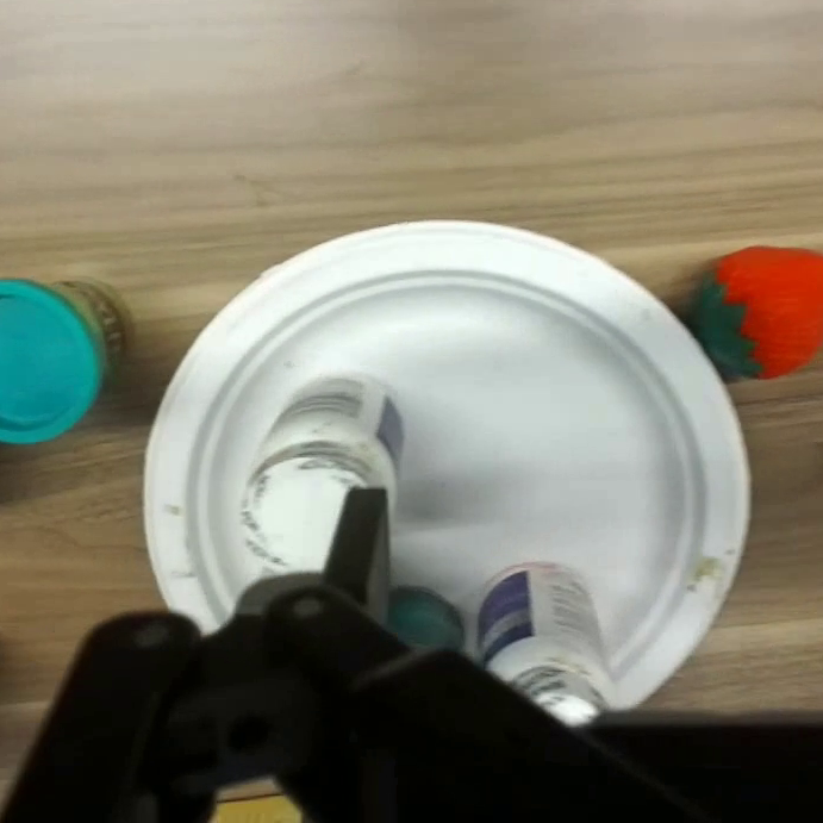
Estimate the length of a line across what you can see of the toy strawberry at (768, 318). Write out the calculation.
Real size ≈ 4.2 cm
Edges: (768, 247), (768, 378)
Size in the image = 378 − 247 = 131 px
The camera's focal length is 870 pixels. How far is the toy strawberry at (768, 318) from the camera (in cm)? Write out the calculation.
Depth = focal length × real size / size in the image = 870 × 4.2 / 131 = 27.9 cm
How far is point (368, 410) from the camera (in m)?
0.286
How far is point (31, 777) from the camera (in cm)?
8.5
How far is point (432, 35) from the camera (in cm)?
29.0
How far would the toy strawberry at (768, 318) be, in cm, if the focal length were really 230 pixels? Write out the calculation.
Depth = focal length × real size / size in the image = 230 × 4.2 / 131 = 7.4 cm
